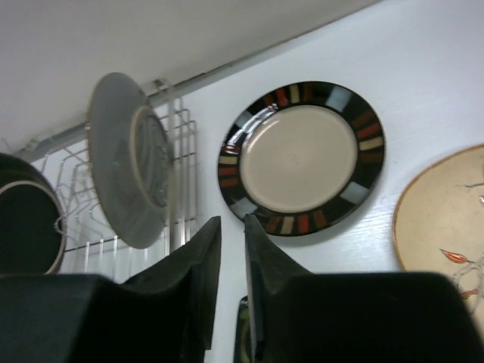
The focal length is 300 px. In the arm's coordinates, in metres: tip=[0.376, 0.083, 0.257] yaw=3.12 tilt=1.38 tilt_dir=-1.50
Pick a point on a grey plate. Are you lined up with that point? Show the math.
Grey plate: at (130, 147)
Spot straight below the gripper: (329, 286)
Offset right in the picture: about -0.173 m
Offset up in the picture: about 0.146 m
Picture right, in the arm's axes = (cos(yaw), sin(yaw)) = (cos(3.12), sin(3.12)) = (-1.000, 0.022)
Picture up, in the arm's axes = (-sin(yaw), cos(yaw)) = (-0.022, -1.000)
Move = offset right * picture right + offset up * picture up = -0.173 * (-1.000, 0.022) + 0.146 * (-0.022, -1.000) = (0.170, -0.150) m
New position = tip + move = (0.376, 0.083) + (0.170, -0.150) = (0.546, -0.067) m
Length of the move = sqrt(0.170^2 + (-0.150)^2) = 0.227 m
Lined up (within 0.02 m)? 0.227 >= 0.02, so no
